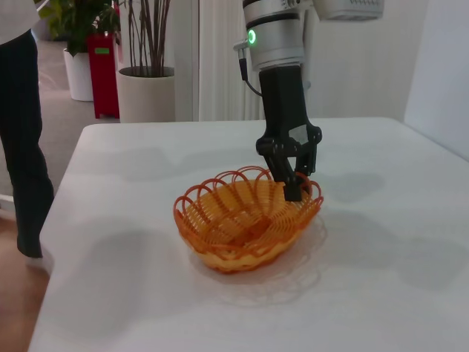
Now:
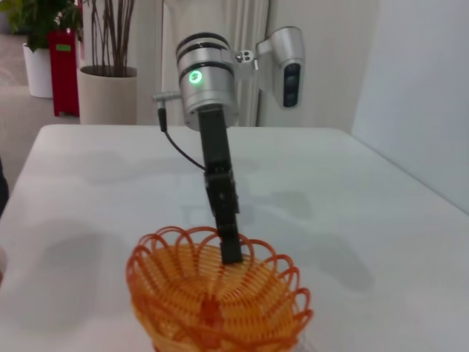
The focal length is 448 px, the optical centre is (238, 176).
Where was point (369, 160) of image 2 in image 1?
[425, 149]
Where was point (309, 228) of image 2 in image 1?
[366, 223]
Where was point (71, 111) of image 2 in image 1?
[111, 113]
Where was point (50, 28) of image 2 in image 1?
[89, 32]
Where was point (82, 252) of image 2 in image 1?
[129, 251]
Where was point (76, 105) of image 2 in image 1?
[116, 106]
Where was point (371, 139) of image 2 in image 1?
[425, 127]
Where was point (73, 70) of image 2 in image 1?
[112, 72]
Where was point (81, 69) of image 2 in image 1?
[120, 71]
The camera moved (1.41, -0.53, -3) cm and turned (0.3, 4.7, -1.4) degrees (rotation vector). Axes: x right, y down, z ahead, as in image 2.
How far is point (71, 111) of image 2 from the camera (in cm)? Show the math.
Same point in image 1: (111, 113)
Lens distortion: small
Without the rotation = (111, 113) rotated by (-0.3, -4.7, 1.4) degrees = (72, 110)
Shift in x = 72 - 71 = 1 px, too small to triangulate
Depth by eye ~ 310.6 cm
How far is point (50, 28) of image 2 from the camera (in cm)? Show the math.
Same point in image 1: (89, 32)
Lens distortion: small
Without the rotation = (89, 32) rotated by (-0.3, -4.7, 1.4) degrees = (51, 26)
Shift in y = 26 - 28 = -2 px, too small to triangulate
Depth by eye ~ 290.4 cm
